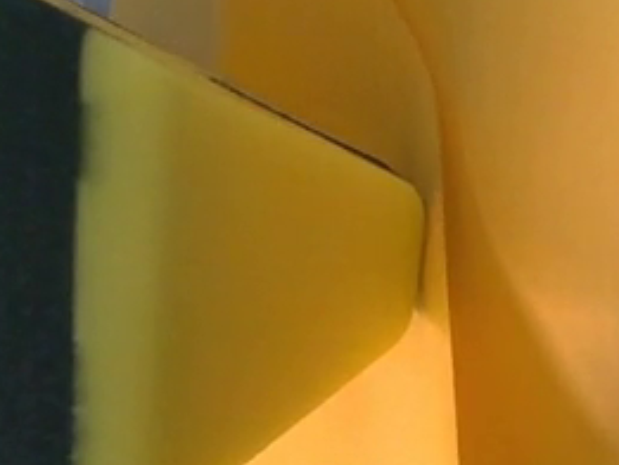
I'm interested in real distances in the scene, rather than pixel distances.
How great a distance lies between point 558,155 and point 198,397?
0.038m

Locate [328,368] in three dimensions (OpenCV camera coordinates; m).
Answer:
(0.002, 0.012, 0.079)

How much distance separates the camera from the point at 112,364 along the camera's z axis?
63mm

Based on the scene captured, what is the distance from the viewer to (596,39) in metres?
0.078

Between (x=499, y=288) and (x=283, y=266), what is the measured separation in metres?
0.024

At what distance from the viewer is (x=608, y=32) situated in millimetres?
77

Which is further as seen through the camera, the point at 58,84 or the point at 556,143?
the point at 556,143

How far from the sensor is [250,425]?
0.072 meters

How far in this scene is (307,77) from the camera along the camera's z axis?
0.343ft

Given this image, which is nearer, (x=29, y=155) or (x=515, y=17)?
(x=29, y=155)

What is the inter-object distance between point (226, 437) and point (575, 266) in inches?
1.32

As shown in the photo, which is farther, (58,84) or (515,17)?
(515,17)

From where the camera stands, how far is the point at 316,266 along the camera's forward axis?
0.075 meters

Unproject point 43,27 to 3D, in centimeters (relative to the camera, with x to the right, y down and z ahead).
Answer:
(-1.5, -1.2, 5.8)

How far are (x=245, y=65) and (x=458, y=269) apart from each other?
40 millimetres

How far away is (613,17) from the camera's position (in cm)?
7.7

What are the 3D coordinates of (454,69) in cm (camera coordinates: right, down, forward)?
(1.4, -1.5, 8.8)

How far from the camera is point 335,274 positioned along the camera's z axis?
0.077 metres

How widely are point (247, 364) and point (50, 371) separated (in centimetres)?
1.5

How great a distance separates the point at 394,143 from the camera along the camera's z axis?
9.5cm
